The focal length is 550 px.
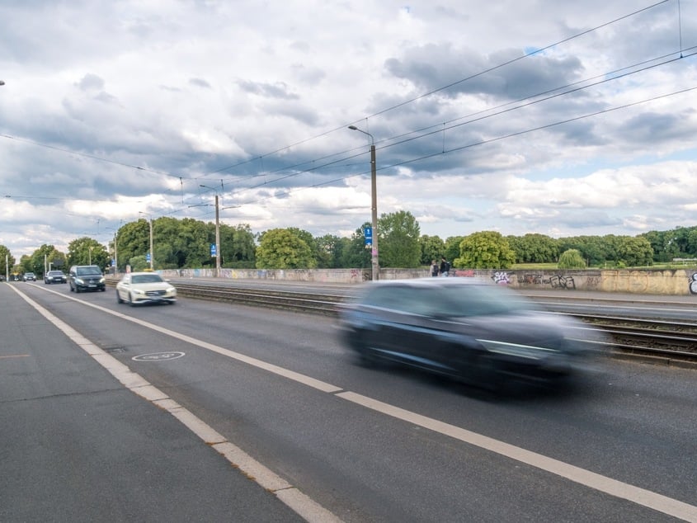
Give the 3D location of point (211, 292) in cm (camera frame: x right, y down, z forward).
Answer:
(-682, 155, 2714)

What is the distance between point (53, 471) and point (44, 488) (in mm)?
369

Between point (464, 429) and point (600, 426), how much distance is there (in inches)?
51.8

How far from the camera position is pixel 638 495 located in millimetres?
3777

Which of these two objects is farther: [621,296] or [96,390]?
[621,296]

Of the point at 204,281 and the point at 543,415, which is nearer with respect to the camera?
the point at 543,415

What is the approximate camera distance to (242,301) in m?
22.2

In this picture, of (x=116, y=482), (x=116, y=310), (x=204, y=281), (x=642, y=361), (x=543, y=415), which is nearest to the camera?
(x=116, y=482)

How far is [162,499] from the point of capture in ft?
12.6

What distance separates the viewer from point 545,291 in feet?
87.4

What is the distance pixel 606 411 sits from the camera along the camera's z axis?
581cm

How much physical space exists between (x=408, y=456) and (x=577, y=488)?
133 cm

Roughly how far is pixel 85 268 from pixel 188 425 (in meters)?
32.5

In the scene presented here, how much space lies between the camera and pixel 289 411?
239 inches

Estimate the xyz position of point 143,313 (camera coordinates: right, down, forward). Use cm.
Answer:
(-703, 177, 1870)

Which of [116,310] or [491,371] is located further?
[116,310]

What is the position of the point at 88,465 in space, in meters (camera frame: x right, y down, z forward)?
(-2.16, 1.70, 4.53)

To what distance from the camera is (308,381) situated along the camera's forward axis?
749 cm

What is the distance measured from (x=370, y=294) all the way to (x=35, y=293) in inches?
1364

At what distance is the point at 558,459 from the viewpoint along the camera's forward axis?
4.48m

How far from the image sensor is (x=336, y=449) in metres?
4.82

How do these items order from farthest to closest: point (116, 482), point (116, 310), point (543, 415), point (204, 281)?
1. point (204, 281)
2. point (116, 310)
3. point (543, 415)
4. point (116, 482)

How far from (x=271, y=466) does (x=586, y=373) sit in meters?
4.08
